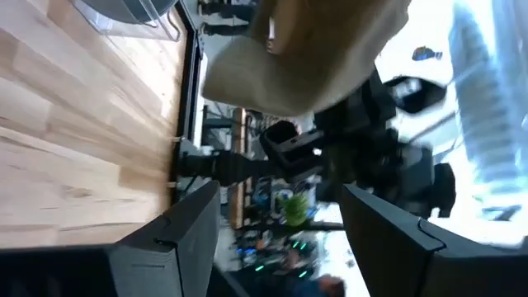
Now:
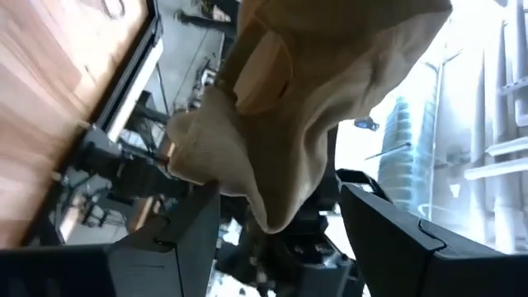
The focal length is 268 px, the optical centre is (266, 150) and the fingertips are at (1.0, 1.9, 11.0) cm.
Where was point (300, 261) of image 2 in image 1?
[393, 166]
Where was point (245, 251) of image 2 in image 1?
[337, 179]
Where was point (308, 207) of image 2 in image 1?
[376, 125]
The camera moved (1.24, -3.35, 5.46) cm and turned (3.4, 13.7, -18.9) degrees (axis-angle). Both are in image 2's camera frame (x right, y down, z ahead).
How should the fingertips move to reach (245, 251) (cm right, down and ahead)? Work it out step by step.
In image 1: (337, 179)
Lens distortion: small
With the camera's turn undone = (337, 179) rotated by (-3.4, -13.7, 18.9) degrees = (257, 205)
Parallax in y = 205 − 251 = -46 px
Pixels from centre = 205 − 150 = 55 px
Depth = (focal length × move down − pixels from centre × move ahead) ÷ parallax = (268 × (-3.35) − 55 × 5.46) ÷ (-46) = (-897.8 − 300.3) ÷ (-46) = -1198.1 ÷ (-46) = 26.0 cm
Right of the camera = (x − centre x) × depth ÷ focal length = (245 − 266) × 26.0 ÷ 268 = -2.0 cm
Down from the camera = (y − centre y) × depth ÷ focal length = (251 − 150) × 26.0 ÷ 268 = 9.8 cm
From the fingertips = (right, down, depth) − fingertips = (-2.0, 9.8, 26.0) − (1.0, 1.9, 11.0) = (-3.0, 7.9, 15.0) cm
Between the fingers? no
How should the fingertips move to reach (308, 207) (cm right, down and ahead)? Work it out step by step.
In image 1: (376, 125)
Lens distortion: small
With the camera's turn undone = (376, 125) rotated by (-3.4, -13.7, 18.9) degrees = (307, 166)
Parallax in y = 166 − 207 = -41 px
Pixels from centre = 166 − 150 = 16 px
Depth = (focal length × move down − pixels from centre × move ahead) ÷ parallax = (268 × (-3.35) − 16 × 5.46) ÷ (-41) = (-897.8 − 87.36) ÷ (-41) = -985.16 ÷ (-41) = 24.0 cm
Right of the camera = (x − centre x) × depth ÷ focal length = (308 − 266) × 24.0 ÷ 268 = 3.8 cm
Down from the camera = (y − centre y) × depth ÷ focal length = (207 − 150) × 24.0 ÷ 268 = 5.1 cm
From the fingertips = (right, down, depth) − fingertips = (3.8, 5.1, 24.0) − (1.0, 1.9, 11.0) = (2.8, 3.2, 13.0) cm
Between the fingers? no
